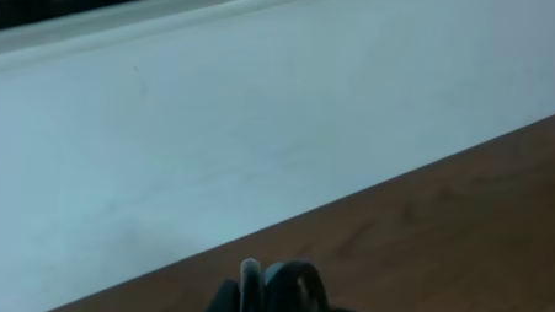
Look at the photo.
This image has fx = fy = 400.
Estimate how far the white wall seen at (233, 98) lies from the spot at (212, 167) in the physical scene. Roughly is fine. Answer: That's roughly 10 cm.
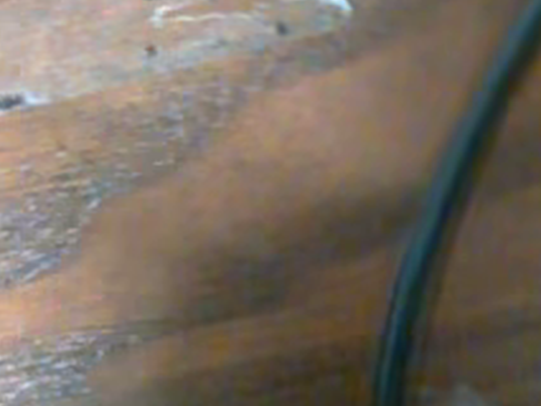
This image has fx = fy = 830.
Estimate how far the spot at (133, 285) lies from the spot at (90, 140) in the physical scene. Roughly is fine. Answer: That's roughly 2 cm.
